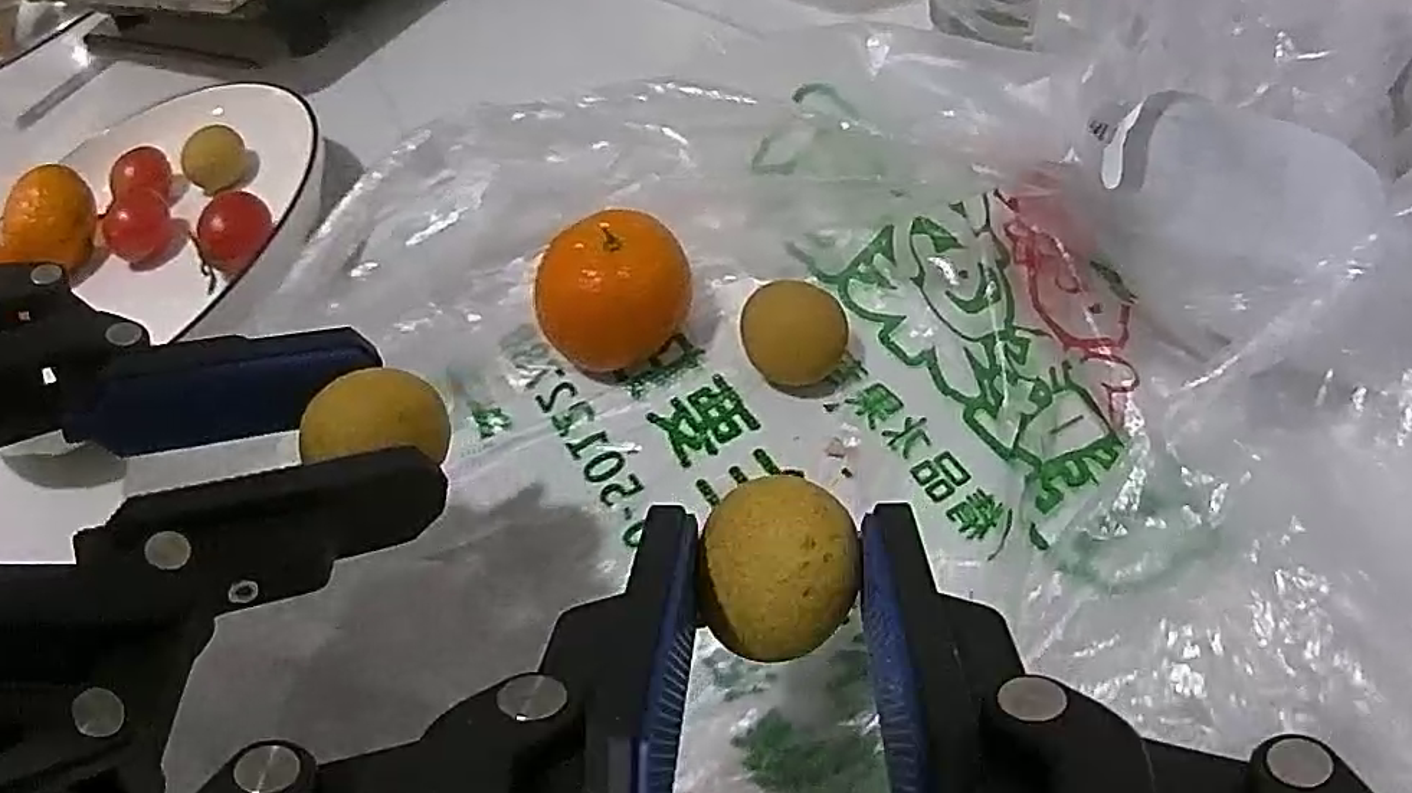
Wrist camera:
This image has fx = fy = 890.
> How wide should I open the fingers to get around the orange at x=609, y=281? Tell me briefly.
Probably around 4.0 centimeters.
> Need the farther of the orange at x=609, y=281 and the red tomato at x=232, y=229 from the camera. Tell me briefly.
It's the red tomato.
